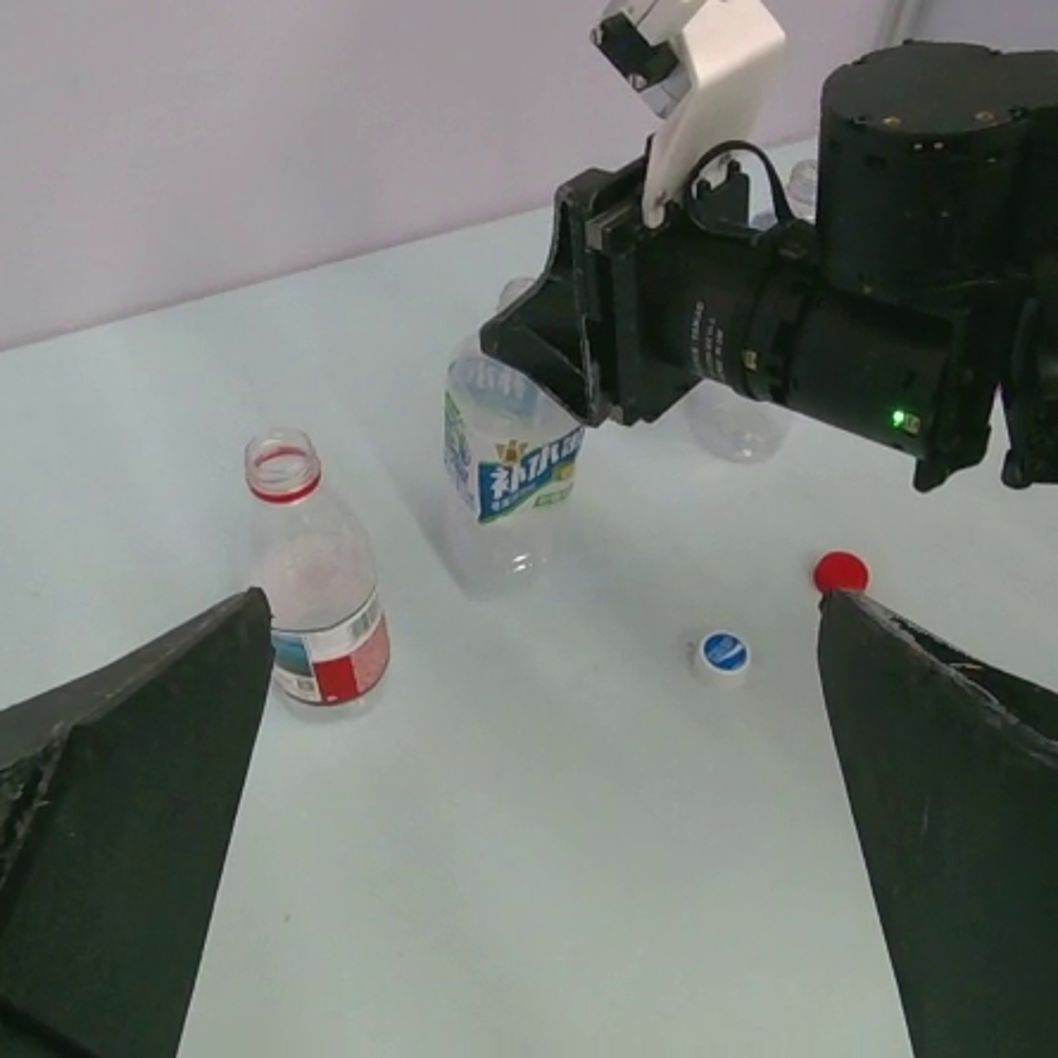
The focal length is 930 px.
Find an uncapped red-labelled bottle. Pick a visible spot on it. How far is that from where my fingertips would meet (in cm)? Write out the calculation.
Where the fingertips would meet: pixel (543, 605), depth ≈ 14.9 cm
Uncapped red-labelled bottle: pixel (315, 607), depth ≈ 42.6 cm
Ahead = object depth - fingertip depth = 42.6 - 14.9 = 27.7 cm
Right of the fingertips ≈ -10.8 cm
Down from the fingertips ≈ 3.4 cm
Total distance = √(ahead² + right² + down²) = √(27.7² + (-10.8)² + 3.4²) = 29.9 cm
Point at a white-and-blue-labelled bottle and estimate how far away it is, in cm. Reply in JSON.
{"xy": [517, 471], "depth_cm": 45.4}
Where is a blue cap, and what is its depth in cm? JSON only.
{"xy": [726, 652], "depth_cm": 52.3}
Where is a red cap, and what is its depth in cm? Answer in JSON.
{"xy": [838, 571], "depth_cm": 57.5}
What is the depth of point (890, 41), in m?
0.938
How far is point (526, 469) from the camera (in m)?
0.454
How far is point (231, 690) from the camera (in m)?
0.129
